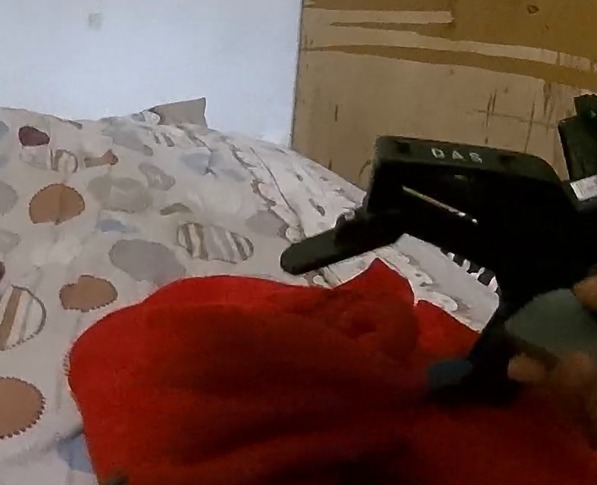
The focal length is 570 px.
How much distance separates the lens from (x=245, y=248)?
0.572 m

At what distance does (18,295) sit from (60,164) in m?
0.260

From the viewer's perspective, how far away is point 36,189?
55.8 centimetres

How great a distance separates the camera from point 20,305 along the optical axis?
15.41 inches

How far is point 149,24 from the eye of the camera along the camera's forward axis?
4.709 feet

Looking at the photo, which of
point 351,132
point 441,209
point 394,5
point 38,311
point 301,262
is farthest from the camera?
point 351,132

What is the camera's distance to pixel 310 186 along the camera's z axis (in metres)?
0.746

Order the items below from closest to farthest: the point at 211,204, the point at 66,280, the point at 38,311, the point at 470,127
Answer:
the point at 38,311
the point at 66,280
the point at 211,204
the point at 470,127

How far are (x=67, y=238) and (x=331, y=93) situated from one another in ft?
3.825

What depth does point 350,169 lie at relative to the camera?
1496 millimetres

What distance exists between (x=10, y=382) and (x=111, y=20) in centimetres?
131.5

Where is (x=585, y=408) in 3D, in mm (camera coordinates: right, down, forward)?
(115, 60, 196)

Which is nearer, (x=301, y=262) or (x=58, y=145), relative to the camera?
(x=301, y=262)

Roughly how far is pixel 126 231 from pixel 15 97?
3.383ft

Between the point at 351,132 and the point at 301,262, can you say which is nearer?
the point at 301,262

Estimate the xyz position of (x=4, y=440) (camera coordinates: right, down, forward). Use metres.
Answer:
(-0.158, 0.102, 0.258)

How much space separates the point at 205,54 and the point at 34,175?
1.066 meters

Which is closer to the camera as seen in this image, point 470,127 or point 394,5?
point 470,127

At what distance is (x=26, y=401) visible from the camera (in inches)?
11.56

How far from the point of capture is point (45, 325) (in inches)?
14.72

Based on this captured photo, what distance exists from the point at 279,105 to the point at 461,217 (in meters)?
1.537

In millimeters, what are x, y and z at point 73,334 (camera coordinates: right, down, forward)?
(-157, 62, 370)

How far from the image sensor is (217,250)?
557 mm
